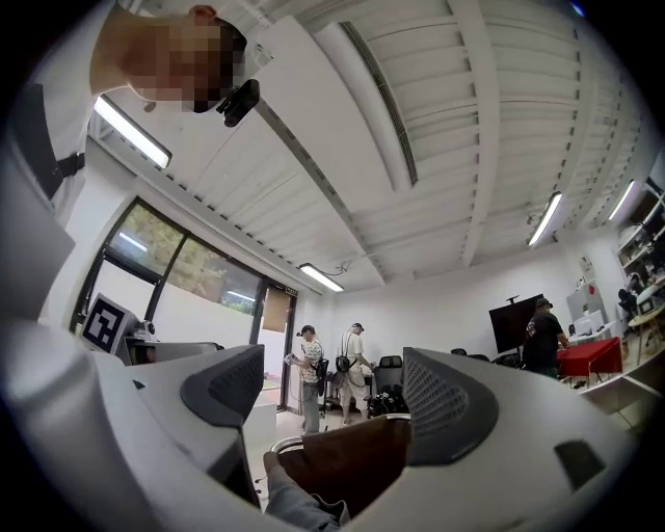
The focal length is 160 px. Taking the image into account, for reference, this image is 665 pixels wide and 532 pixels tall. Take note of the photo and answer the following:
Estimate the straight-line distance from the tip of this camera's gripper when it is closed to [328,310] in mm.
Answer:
3750

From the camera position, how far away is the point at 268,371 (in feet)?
8.472

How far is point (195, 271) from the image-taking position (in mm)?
1876

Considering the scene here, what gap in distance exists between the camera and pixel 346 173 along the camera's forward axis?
3.973ft

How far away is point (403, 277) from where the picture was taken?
3.311 m

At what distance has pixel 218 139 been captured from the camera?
3.529 ft

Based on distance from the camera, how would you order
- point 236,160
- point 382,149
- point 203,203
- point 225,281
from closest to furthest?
point 382,149 < point 236,160 < point 203,203 < point 225,281

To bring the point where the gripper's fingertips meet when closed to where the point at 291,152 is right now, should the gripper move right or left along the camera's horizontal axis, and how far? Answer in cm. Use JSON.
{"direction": "left", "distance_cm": 38.2}

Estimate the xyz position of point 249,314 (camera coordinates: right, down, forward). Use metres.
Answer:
(-1.564, 0.870, 2.546)

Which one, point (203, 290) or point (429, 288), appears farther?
point (429, 288)

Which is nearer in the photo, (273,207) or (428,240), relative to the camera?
(273,207)

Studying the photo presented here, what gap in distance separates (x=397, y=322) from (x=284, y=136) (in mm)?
3415

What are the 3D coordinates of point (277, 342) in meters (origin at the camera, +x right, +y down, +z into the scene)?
(-1.212, 1.582, 2.939)

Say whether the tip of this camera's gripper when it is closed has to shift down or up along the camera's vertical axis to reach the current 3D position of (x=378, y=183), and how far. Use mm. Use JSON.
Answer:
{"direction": "up", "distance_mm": 800}

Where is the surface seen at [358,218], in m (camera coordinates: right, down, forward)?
(0.312, -0.655, 2.075)

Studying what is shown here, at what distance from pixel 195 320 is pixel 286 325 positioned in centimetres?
178.8

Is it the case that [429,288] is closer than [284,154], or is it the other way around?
[284,154]

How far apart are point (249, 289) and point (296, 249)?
115.4 centimetres

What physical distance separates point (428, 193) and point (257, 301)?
10.612 feet

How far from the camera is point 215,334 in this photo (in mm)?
1933

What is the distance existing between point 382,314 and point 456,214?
234.4 centimetres

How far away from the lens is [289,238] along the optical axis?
244.7cm

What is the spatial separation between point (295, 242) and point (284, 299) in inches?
55.93

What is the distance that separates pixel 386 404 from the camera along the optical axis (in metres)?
1.480

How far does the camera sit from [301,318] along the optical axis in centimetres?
327.7

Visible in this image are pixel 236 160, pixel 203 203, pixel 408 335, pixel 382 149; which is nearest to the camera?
pixel 382 149

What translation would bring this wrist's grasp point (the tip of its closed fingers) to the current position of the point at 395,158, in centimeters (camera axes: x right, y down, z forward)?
(48.2, -92.3, 95.7)
